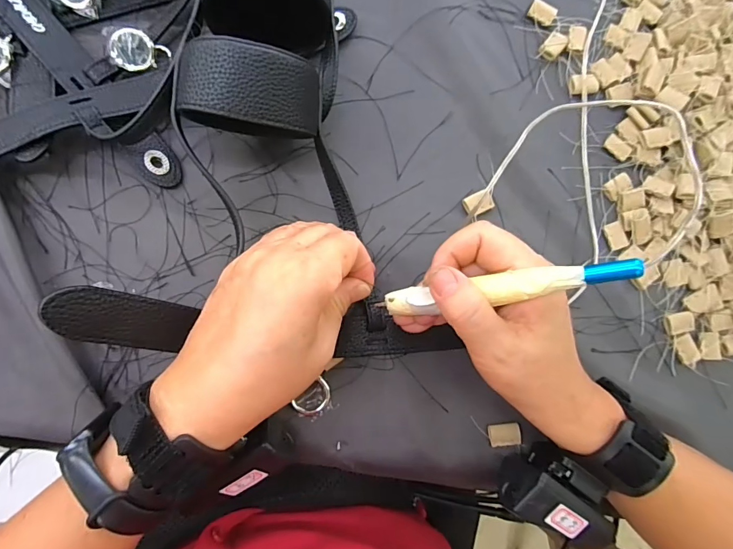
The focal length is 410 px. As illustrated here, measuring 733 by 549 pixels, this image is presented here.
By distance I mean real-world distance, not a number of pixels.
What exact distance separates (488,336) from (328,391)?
0.110 meters

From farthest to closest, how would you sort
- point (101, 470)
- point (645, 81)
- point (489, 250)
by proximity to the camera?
point (645, 81) > point (489, 250) > point (101, 470)

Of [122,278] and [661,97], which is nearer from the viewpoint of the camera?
[122,278]

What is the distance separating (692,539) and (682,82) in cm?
30.7

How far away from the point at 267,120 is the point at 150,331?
12.8cm

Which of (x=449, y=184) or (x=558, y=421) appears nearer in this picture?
(x=558, y=421)

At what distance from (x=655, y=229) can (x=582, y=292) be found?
74 mm

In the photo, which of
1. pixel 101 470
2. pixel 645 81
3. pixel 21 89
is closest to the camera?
pixel 101 470

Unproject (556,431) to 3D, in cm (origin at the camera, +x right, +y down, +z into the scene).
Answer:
(10.8, 9.0, 23.8)

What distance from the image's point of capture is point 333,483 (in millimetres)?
321

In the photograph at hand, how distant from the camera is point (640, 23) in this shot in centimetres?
34.1

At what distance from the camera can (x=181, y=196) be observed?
0.894ft

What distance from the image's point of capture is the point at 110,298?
0.192 metres

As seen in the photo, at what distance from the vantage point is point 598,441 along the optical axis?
0.231 meters

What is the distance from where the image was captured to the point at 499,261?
0.727 ft

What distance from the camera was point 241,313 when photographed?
0.192 meters

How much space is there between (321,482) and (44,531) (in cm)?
18.8

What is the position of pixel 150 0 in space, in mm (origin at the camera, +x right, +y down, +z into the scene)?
(-153, -193, 288)

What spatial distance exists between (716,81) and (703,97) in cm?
1.5

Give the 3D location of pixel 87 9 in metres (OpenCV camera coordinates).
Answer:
(-0.189, -0.179, 0.273)

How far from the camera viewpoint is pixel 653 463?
0.749 ft

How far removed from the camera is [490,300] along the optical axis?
0.218m

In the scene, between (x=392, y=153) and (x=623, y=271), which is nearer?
(x=623, y=271)
